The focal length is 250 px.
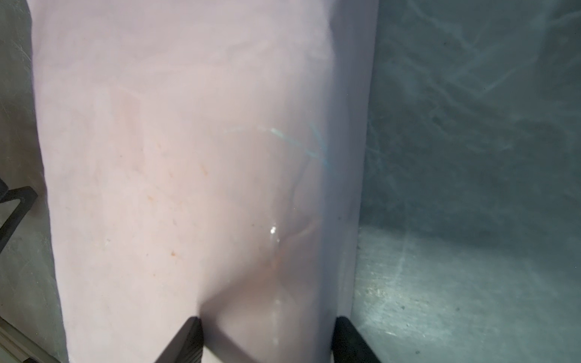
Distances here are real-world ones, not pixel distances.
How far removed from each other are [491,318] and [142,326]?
0.155 m

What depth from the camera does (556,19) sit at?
10.1 centimetres

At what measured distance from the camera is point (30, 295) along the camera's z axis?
1.134 ft

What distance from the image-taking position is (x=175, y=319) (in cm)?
9.2

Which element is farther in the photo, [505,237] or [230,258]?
[505,237]

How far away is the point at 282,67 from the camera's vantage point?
0.057 m

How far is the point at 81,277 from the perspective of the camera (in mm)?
116

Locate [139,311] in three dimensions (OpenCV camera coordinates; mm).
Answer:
(-64, 51, 101)

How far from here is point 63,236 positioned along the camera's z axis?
11.6 centimetres

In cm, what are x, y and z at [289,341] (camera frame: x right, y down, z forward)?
(-0.1, 4.3, 7.3)

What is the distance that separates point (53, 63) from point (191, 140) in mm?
75

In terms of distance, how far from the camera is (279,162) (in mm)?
63

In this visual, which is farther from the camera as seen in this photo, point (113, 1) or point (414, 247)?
point (414, 247)

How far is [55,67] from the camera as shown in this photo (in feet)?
0.300

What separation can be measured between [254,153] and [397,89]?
0.089 meters

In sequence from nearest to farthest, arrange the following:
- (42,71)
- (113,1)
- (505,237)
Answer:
(113,1) → (42,71) → (505,237)

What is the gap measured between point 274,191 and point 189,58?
40 mm

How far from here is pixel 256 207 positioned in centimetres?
6.8

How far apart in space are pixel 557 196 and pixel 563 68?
45 mm

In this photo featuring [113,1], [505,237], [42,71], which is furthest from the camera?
[505,237]

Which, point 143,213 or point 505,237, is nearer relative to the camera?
point 143,213

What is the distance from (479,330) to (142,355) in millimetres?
154

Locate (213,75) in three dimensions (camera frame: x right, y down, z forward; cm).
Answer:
(-2.0, -2.5, 6.3)
